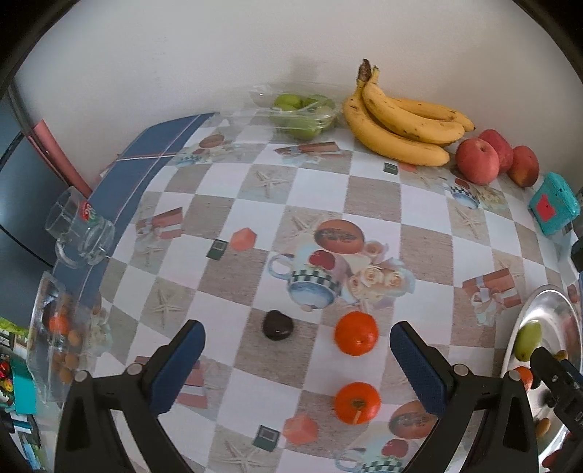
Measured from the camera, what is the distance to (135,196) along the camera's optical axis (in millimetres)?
322

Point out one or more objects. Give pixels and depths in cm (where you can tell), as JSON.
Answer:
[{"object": "dark fruit", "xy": [278, 325], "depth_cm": 18.3}, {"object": "table", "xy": [372, 204], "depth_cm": 24.8}, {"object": "teal box", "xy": [554, 204]}]

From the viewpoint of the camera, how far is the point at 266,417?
6.36 inches

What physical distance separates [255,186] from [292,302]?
0.159 metres

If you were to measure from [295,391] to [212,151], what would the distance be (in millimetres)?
368

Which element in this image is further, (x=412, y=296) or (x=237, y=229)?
(x=237, y=229)

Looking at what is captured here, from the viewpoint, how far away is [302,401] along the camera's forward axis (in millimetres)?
167

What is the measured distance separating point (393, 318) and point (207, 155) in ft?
1.181

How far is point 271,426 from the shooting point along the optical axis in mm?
157

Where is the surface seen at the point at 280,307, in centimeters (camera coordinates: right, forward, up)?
(-1.4, 21.0, -5.0)

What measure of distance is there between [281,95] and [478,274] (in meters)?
0.429

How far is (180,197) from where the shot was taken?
29.0 centimetres

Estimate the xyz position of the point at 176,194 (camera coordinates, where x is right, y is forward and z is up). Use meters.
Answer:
(-0.178, 0.294, 0.093)

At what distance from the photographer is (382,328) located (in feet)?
0.620

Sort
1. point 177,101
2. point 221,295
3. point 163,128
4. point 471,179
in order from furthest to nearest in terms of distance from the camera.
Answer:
point 163,128
point 177,101
point 471,179
point 221,295

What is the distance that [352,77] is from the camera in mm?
297

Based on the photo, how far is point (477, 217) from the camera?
0.224 m

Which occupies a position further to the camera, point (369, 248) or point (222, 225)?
point (222, 225)
